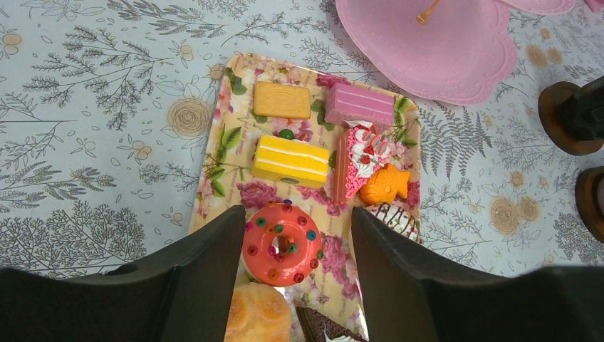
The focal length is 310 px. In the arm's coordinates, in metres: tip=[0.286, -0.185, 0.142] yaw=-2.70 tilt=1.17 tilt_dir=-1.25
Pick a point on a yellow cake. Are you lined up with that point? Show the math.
Yellow cake: pixel (290, 162)
Where the gripper would land if it went straight down: (264, 231)
Gap right in the image ≈ 0.021 m
Gap up in the image ≈ 0.060 m
Image right, in the arm's axes = (cos(yaw), sin(yaw)) = (cos(-2.70), sin(-2.70)) = (-0.904, -0.427)
Image up, in the arm's axes = (-sin(yaw), cos(yaw)) = (0.427, -0.904)
Move = gap right × image right + gap up × image up = 0.021 × (-0.904, -0.427) + 0.060 × (0.427, -0.904) = (0.007, -0.063) m
New position = tip + move = (0.286, -0.185) + (0.007, -0.063) = (0.293, -0.248) m
Distance to move = √(0.007² + (-0.063)²) = 0.063 m
Lined up (within 0.02 m)? 0.063 ≥ 0.02, so no
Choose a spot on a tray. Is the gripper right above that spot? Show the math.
Tray: pixel (325, 292)
Where the gripper would land if it went straight down: (264, 231)
Gap right in the image ≈ 0.063 m
Gap up in the image ≈ -0.049 m
Image right, in the arm's axes = (cos(yaw), sin(yaw)) = (cos(-2.70), sin(-2.70)) = (-0.904, -0.427)
Image up, in the arm's axes = (-sin(yaw), cos(yaw)) = (0.427, -0.904)
Move = gap right × image right + gap up × image up = 0.063 × (-0.904, -0.427) + (-0.049) × (0.427, -0.904) = (-0.078, 0.017) m
New position = tip + move = (0.286, -0.185) + (-0.078, 0.017) = (0.208, -0.168) m
Distance to move = √((-0.078)² + 0.017²) = 0.080 m
Lined up (within 0.02 m)? 0.080 ≥ 0.02, so no
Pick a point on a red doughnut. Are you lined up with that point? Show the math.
Red doughnut: pixel (280, 263)
Where the gripper would land if it went straight down: (264, 231)
Gap right in the image ≈ 0.014 m
Gap up in the image ≈ -0.023 m
Image right, in the arm's axes = (cos(yaw), sin(yaw)) = (cos(-2.70), sin(-2.70)) = (-0.904, -0.427)
Image up, in the arm's axes = (-sin(yaw), cos(yaw)) = (0.427, -0.904)
Move = gap right × image right + gap up × image up = 0.014 × (-0.904, -0.427) + (-0.023) × (0.427, -0.904) = (-0.022, 0.015) m
New position = tip + move = (0.286, -0.185) + (-0.022, 0.015) = (0.264, -0.170) m
Distance to move = √((-0.022)² + 0.015²) = 0.027 m
Lined up (within 0.02 m)? 0.027 ≥ 0.02, so no
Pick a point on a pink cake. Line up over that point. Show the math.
Pink cake: pixel (355, 103)
Where the gripper would land if it went straight down: (264, 231)
Gap right in the image ≈ 0.085 m
Gap up in the image ≈ 0.127 m
Image right, in the arm's axes = (cos(yaw), sin(yaw)) = (cos(-2.70), sin(-2.70)) = (-0.904, -0.427)
Image up, in the arm's axes = (-sin(yaw), cos(yaw)) = (0.427, -0.904)
Move = gap right × image right + gap up × image up = 0.085 × (-0.904, -0.427) + 0.127 × (0.427, -0.904) = (-0.023, -0.151) m
New position = tip + move = (0.286, -0.185) + (-0.023, -0.151) = (0.263, -0.336) m
Distance to move = √((-0.023)² + (-0.151)²) = 0.153 m
Already lined up (within 0.02 m)? 0.153 ≥ 0.02, so no
